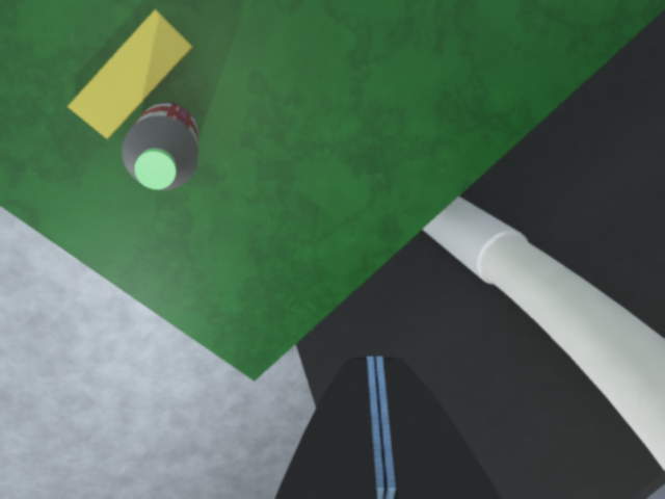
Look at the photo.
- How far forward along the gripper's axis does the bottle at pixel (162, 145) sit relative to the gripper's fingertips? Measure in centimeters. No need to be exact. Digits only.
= 28
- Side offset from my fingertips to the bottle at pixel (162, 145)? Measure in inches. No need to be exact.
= 6 left
